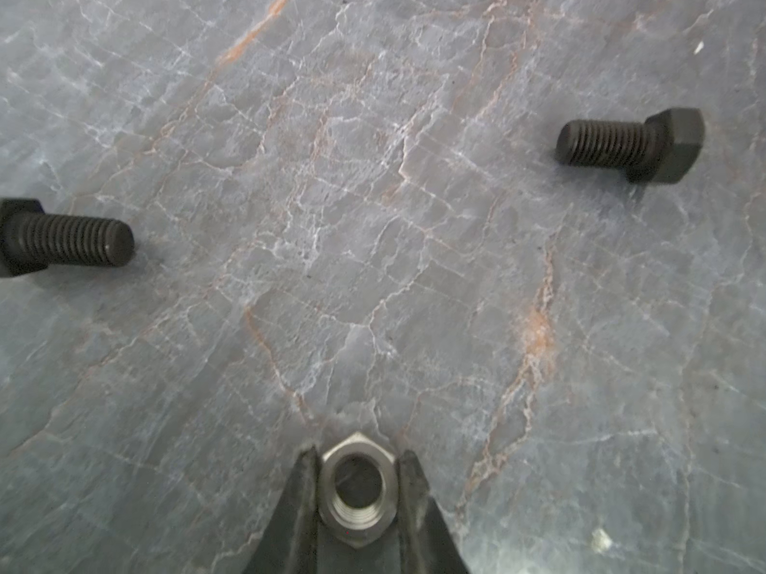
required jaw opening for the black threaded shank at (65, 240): 1.5 cm
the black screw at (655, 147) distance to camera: 11.4 cm
